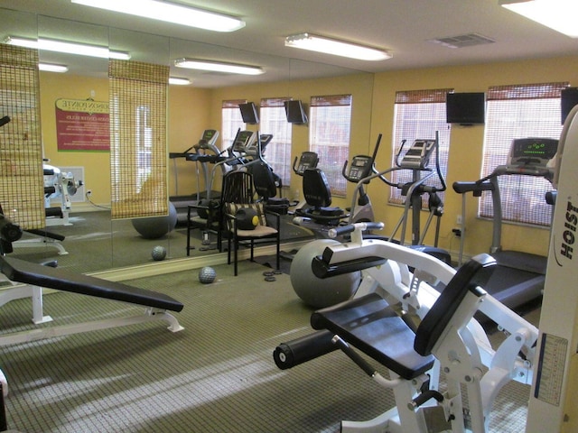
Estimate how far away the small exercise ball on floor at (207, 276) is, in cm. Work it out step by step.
Opposite edges: (207, 266), (207, 284)
Real size ~ 16.9 cm
Size in the image = 284 - 266 = 18 px
Focal length ~ 460 px
Distance = focal length * real size / size in the image = 460 * 16.9 / 18 = 431.9 cm
